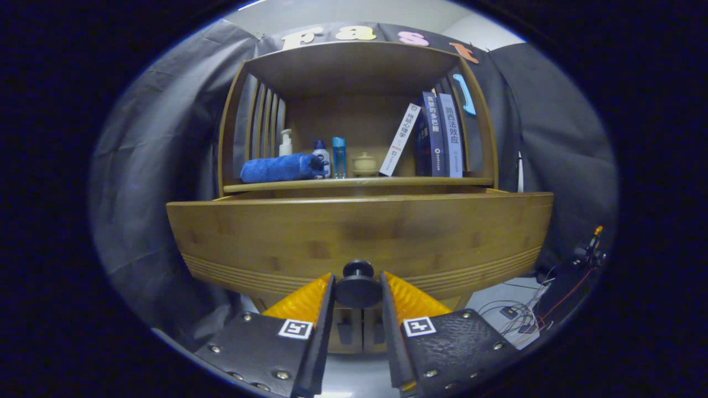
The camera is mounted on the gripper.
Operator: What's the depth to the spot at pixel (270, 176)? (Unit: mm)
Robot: 340 mm
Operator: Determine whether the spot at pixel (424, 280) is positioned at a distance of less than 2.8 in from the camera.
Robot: no
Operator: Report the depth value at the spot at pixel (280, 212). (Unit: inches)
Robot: 5.7 in
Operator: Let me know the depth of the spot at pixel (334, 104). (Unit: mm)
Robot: 605 mm
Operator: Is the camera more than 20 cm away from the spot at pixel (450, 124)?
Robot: yes
